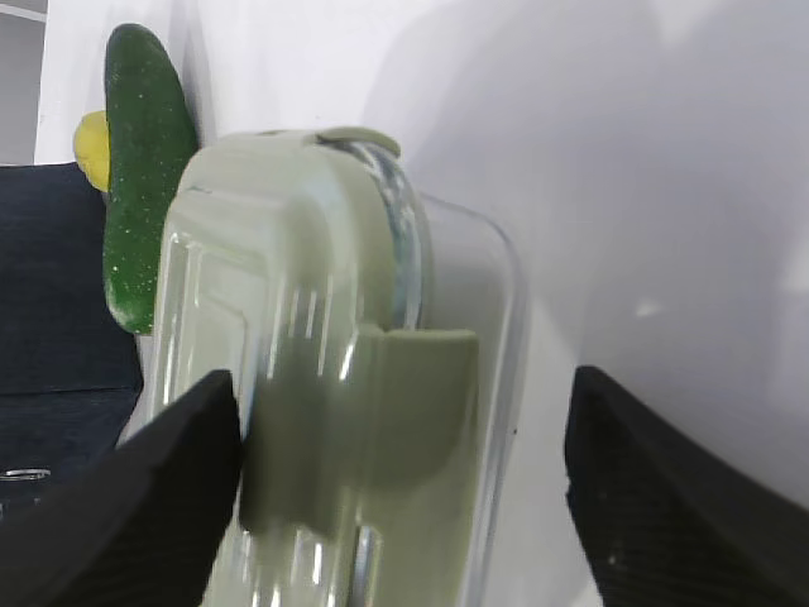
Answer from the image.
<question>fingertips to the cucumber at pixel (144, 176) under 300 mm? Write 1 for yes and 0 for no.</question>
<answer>1</answer>
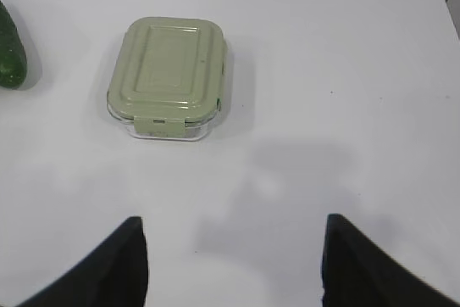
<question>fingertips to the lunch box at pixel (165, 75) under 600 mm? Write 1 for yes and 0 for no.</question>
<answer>1</answer>
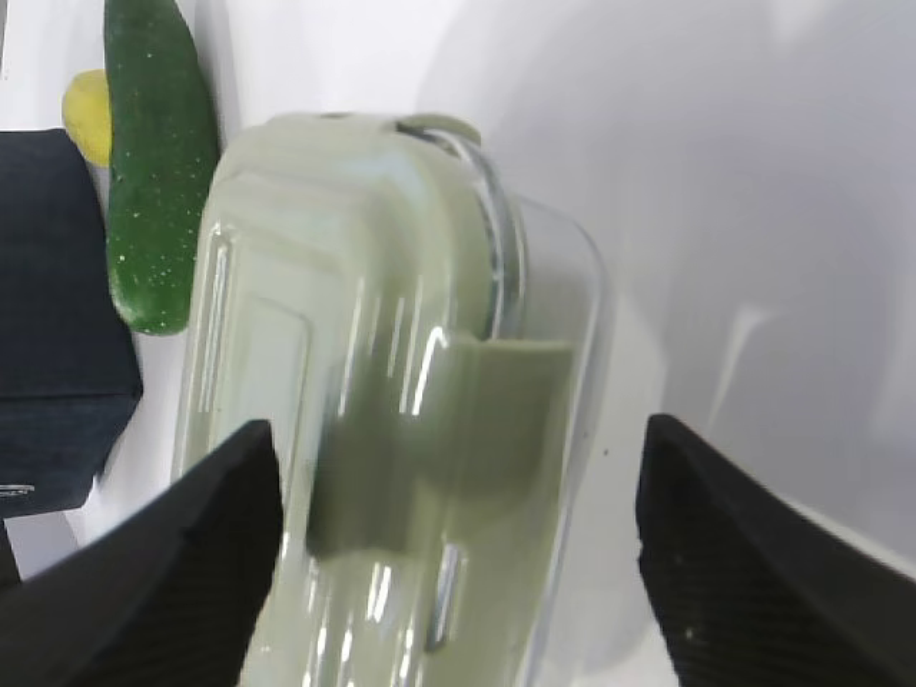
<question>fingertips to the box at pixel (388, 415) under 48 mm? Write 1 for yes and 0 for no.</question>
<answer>1</answer>
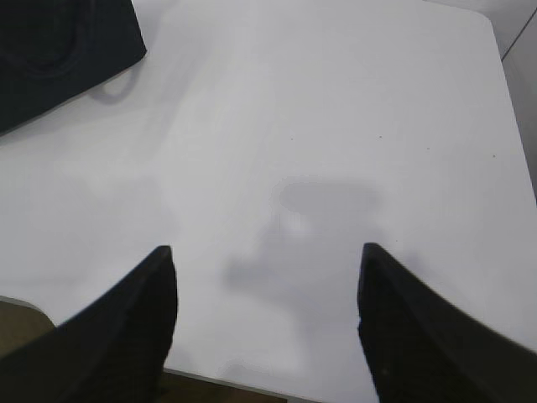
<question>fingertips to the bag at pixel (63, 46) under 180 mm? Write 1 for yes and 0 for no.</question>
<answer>0</answer>
